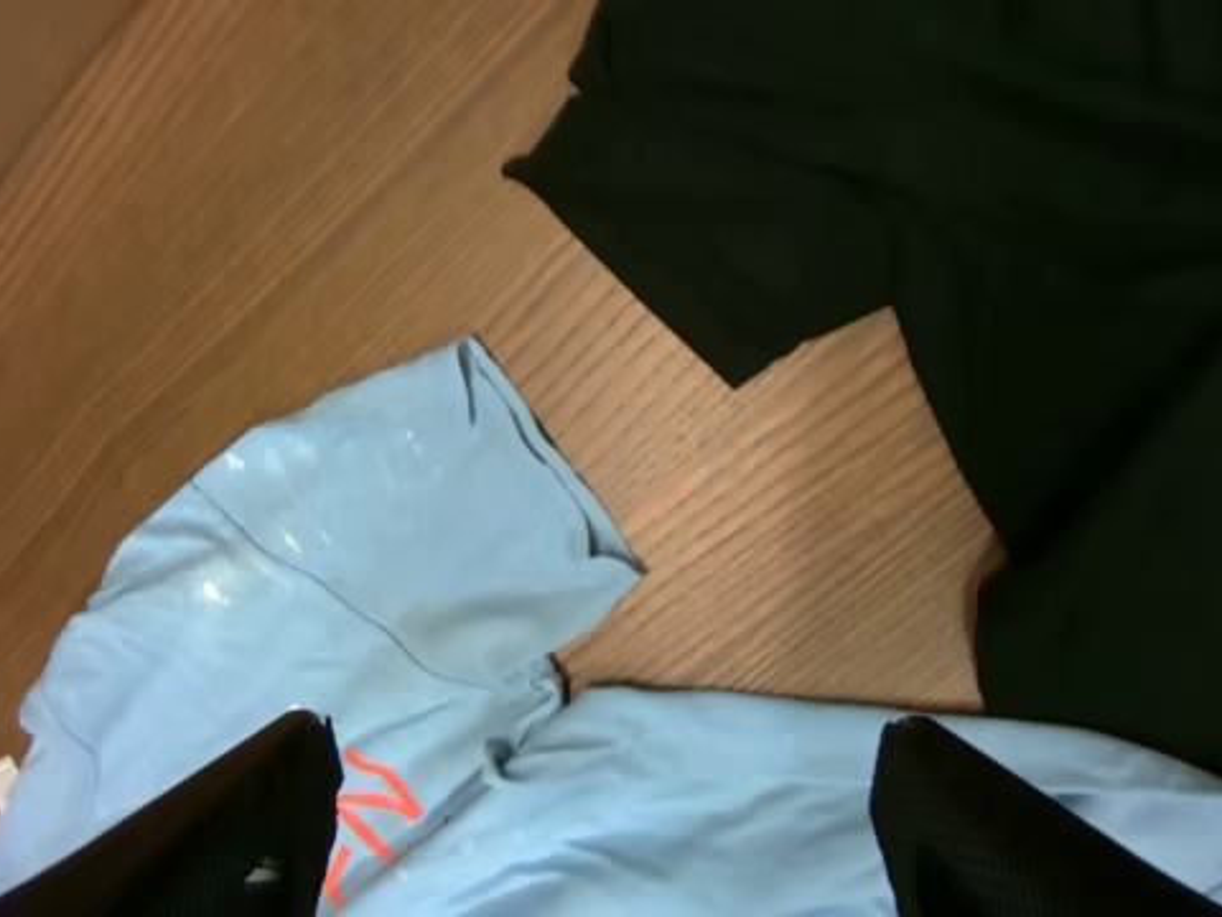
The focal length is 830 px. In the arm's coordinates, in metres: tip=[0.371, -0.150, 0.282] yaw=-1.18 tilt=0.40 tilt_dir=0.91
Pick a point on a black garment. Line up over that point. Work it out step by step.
Black garment: at (1111, 179)
Spot straight below the gripper: (736, 480)
Offset right in the image ~ 0.146 m
Offset up in the image ~ 0.126 m
Image right, in the arm's axes = (cos(yaw), sin(yaw)) = (cos(-1.18), sin(-1.18)) = (0.381, -0.925)
Image up, in the arm's axes = (-sin(yaw), cos(yaw)) = (0.925, 0.381)
Move = offset right * image right + offset up * image up = 0.146 * (0.381, -0.925) + 0.126 * (0.925, 0.381) = (0.172, -0.087) m
New position = tip + move = (0.371, -0.150) + (0.172, -0.087) = (0.543, -0.237) m
Length of the move = sqrt(0.172**2 + (-0.087)**2) = 0.193 m
Lined up to begin with (within 0.02 m)? 0.193 >= 0.02, so no
